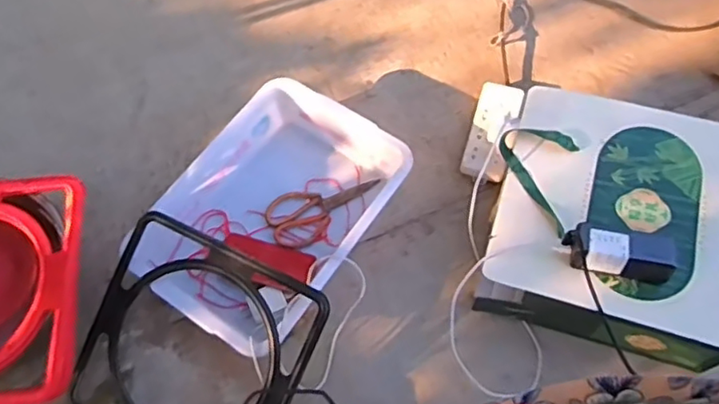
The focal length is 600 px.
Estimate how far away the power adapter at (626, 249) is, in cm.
84.0
